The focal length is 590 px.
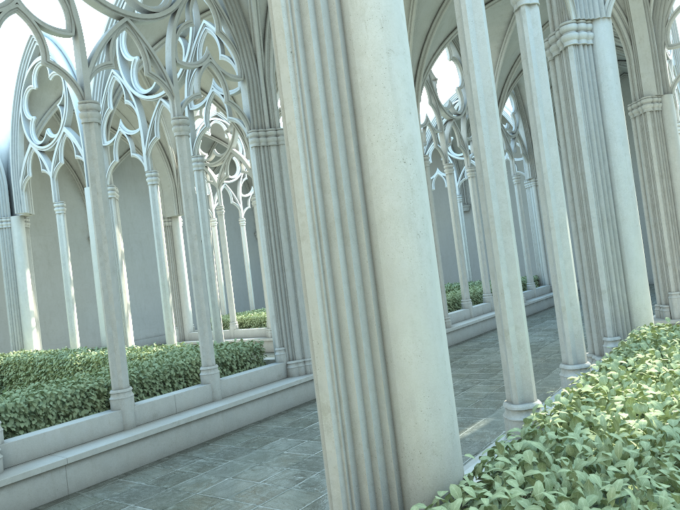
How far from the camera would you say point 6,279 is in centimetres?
1381

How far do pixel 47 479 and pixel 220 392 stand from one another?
2.45 metres

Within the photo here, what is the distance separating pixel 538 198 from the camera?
1902cm

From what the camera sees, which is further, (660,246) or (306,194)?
(660,246)

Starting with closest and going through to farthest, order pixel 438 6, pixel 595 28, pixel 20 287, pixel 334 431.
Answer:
1. pixel 334 431
2. pixel 595 28
3. pixel 438 6
4. pixel 20 287

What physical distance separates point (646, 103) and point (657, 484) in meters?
9.28

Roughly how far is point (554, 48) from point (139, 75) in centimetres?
1211

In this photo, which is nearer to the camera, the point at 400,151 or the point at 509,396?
the point at 400,151

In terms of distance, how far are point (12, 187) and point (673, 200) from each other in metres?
13.6

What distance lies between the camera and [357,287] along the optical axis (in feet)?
7.63

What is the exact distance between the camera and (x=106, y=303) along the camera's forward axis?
6.58 m

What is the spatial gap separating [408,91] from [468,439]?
4.34 metres

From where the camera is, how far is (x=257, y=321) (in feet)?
53.3

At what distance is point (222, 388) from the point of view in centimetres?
768

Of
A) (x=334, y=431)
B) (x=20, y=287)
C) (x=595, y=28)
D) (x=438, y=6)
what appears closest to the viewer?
(x=334, y=431)

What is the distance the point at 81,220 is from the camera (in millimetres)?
19942

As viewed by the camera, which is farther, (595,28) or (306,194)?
(595,28)

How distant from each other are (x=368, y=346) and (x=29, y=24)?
236 inches

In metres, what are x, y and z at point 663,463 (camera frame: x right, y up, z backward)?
(1.22, -0.79, -2.23)

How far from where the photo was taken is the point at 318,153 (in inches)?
92.2

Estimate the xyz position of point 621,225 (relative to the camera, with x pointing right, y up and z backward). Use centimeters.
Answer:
(289, 30, -604)

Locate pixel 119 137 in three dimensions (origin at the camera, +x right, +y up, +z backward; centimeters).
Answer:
(-422, 225, -1128)

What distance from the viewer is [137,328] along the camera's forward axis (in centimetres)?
2116
